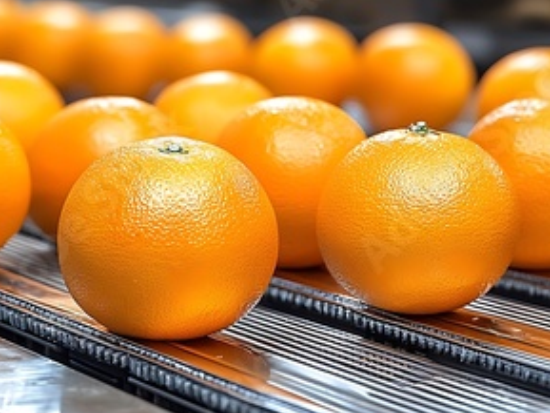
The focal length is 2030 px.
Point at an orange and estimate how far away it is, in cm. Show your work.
Location: (166, 240)
Edge pixels: (58, 244), (276, 235)
Size in the image = √((276 − 58)² + (244 − 235)²) = 218 px
Real size ≈ 7.7 cm
Depth = focal length × real size ÷ size in the image = 2030 × 7.7 ÷ 218 = 71.7 cm
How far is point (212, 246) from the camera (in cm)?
70.6
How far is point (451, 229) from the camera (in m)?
0.72
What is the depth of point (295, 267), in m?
0.82
